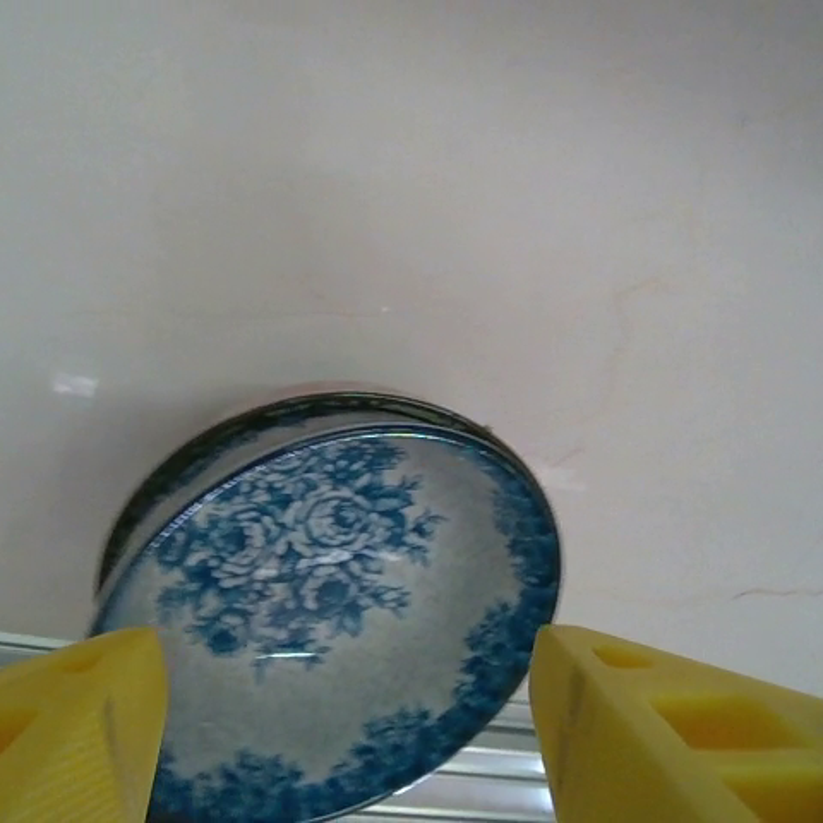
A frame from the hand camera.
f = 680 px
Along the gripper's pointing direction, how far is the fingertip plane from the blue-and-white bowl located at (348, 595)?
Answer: 7.6 cm
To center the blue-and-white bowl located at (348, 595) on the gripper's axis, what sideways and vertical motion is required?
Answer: Right 0.1 cm, then down 5.4 cm
